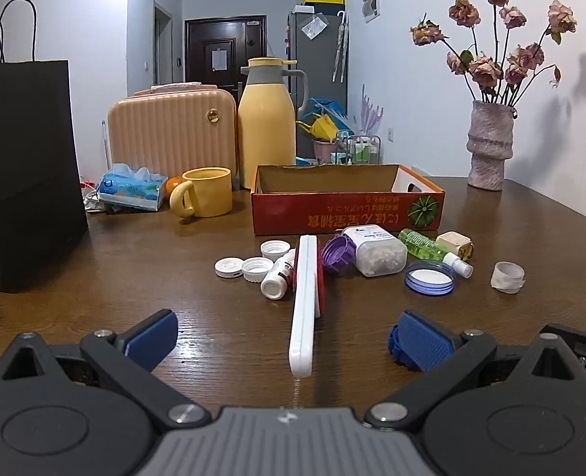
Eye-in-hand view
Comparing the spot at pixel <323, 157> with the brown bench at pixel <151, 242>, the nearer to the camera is the brown bench at pixel <151, 242>.
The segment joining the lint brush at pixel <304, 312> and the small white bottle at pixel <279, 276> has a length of 11cm.
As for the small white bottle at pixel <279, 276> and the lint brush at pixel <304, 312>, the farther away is the small white bottle.
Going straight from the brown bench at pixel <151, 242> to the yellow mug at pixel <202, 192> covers 14cm.
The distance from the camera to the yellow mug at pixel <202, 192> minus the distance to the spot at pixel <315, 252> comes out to 24cm.
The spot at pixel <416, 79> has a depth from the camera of 168cm.
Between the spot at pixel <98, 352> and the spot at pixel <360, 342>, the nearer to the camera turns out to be the spot at pixel <98, 352>.
